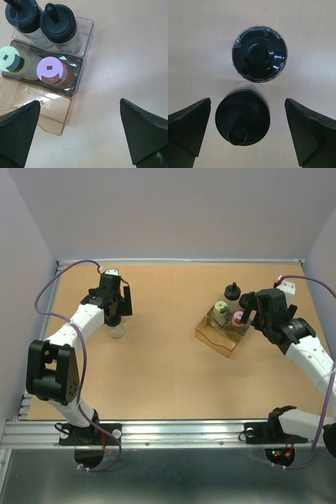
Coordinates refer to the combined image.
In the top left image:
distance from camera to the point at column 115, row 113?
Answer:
Approximately 32.7 centimetres.
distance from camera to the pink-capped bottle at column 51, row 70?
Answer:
Approximately 23.2 centimetres.
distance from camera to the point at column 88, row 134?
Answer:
Approximately 33.0 centimetres.
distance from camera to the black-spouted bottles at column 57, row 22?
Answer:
Approximately 23.2 centimetres.
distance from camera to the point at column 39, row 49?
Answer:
Approximately 29.7 centimetres.
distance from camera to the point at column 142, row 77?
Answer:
Approximately 32.6 centimetres.
